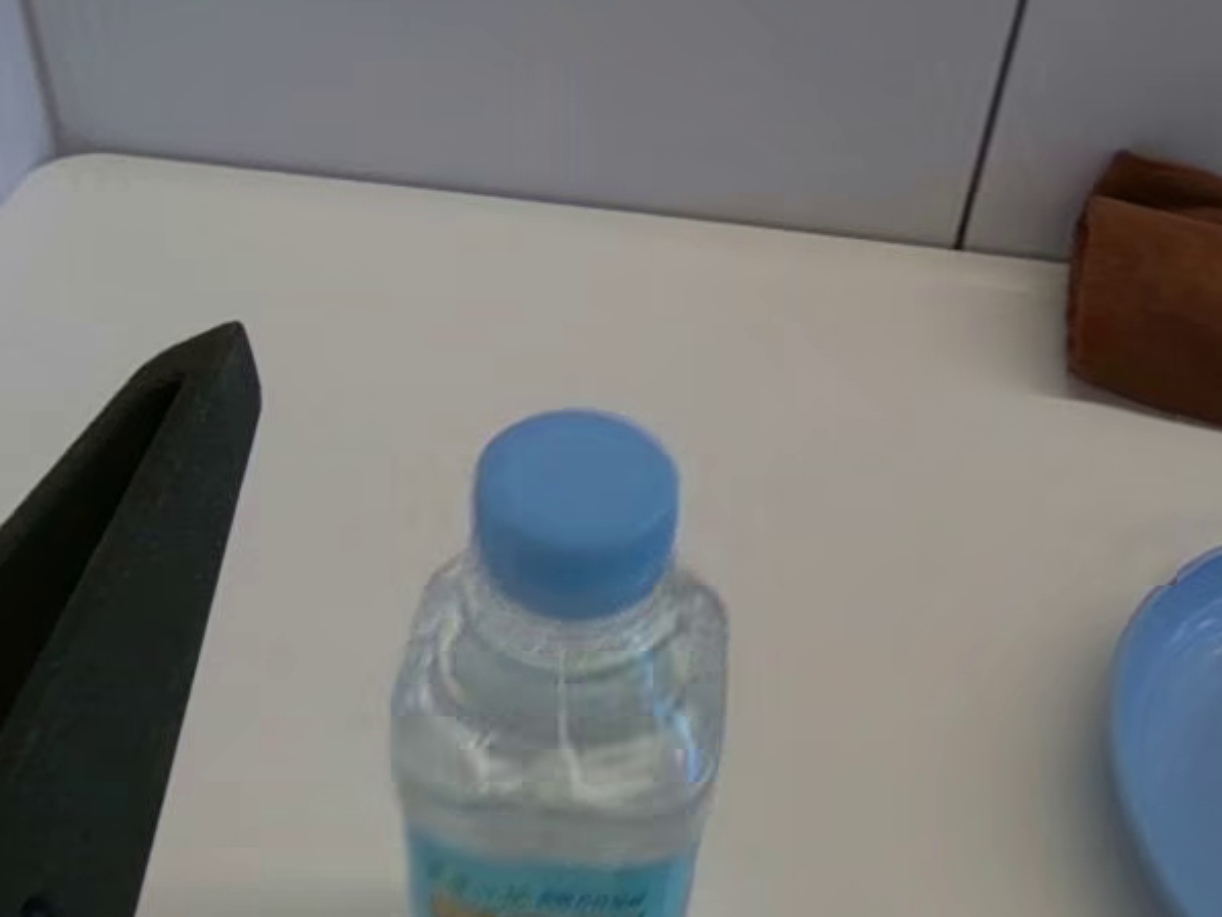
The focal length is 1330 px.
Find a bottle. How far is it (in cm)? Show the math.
Position in the image: (557, 705)
Edges: (391, 729), (708, 790)
Size in pixels = √((708 − 391)² + (790 − 729)²) = 323 px
Physical size ≈ 5.5 cm
Distance = focal length × physical size ÷ size in pixels = 1330 × 5.5 ÷ 323 = 22.6 cm
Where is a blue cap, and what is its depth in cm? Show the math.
Position in the image: (576, 484)
Edges: (575, 410), (575, 619)
Size in pixels = 619 − 410 = 209 px
Physical size ≈ 3.3 cm
Distance = focal length × physical size ÷ size in pixels = 1330 × 3.3 ÷ 209 = 21.0 cm
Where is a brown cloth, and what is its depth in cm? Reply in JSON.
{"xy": [1202, 269], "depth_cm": 50.8}
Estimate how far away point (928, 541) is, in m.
0.449
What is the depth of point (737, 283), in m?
0.556
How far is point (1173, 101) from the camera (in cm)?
53.8
